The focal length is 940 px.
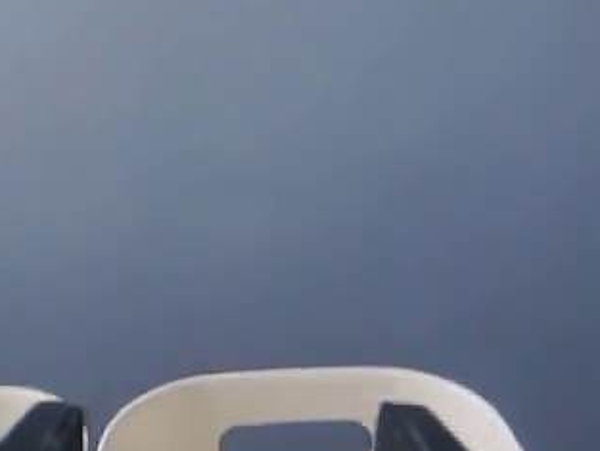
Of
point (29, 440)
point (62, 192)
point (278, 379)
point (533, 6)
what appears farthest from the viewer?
point (62, 192)

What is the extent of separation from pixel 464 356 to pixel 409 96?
223mm

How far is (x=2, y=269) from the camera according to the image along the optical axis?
76.9cm

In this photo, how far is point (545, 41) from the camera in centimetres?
69.3

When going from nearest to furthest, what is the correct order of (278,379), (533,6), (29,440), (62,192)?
1. (29,440)
2. (278,379)
3. (533,6)
4. (62,192)

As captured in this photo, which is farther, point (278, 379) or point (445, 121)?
point (445, 121)

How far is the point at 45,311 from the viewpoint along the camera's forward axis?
0.782m

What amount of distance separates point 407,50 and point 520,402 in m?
0.310

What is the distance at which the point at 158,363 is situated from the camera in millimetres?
797

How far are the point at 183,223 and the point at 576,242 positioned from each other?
0.307 metres

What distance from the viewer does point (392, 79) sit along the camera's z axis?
70.4cm

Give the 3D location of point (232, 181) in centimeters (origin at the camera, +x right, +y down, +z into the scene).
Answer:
(-5.3, -3.5, 73.6)

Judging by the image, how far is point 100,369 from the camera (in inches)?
31.55

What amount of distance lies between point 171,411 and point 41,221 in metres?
0.352

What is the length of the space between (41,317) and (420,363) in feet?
1.048

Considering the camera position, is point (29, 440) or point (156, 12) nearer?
point (29, 440)

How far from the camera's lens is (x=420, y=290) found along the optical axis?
0.767m

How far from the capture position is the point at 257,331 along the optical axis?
2.573 feet

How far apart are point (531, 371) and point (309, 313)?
0.187 meters

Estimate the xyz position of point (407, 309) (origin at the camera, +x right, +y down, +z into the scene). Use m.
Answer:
(0.087, 0.068, 0.774)

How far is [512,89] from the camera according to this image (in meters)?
0.706

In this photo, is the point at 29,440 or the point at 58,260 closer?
the point at 29,440

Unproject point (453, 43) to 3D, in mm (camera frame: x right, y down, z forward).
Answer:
(111, -132, 694)
